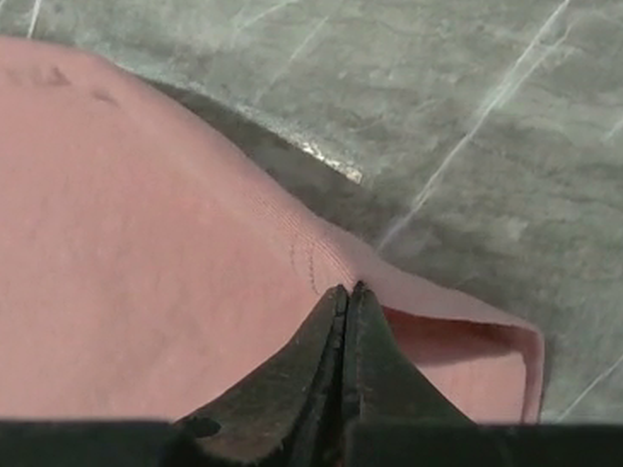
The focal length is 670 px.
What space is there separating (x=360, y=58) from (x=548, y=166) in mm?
84

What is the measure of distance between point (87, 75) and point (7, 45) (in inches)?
1.68

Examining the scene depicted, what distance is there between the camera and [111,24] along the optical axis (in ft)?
0.958

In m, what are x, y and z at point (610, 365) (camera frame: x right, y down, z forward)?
(0.111, 0.049, 0.240)

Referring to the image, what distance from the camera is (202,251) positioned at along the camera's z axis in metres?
0.297

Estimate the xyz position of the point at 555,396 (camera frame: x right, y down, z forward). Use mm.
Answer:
(92, 61, 246)

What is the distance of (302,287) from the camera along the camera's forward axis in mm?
284

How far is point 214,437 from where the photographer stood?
7.1 cm

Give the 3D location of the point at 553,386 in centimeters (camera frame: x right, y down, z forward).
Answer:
(9.1, 5.7, 24.6)

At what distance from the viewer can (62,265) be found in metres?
0.316

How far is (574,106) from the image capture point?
0.242 metres

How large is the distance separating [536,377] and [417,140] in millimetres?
101

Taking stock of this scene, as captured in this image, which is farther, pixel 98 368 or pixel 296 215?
pixel 98 368

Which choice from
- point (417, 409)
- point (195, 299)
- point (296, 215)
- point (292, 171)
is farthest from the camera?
point (195, 299)

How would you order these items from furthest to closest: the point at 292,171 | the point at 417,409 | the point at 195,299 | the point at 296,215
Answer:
the point at 195,299
the point at 292,171
the point at 296,215
the point at 417,409

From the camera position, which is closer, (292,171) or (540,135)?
(540,135)

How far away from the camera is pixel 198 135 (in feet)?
0.889

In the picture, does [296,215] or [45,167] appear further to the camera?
[45,167]

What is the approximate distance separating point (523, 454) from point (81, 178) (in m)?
0.302

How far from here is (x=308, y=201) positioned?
0.890 ft

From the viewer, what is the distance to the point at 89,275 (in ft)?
1.025

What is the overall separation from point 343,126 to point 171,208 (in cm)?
8.6

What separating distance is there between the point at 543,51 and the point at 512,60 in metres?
0.012
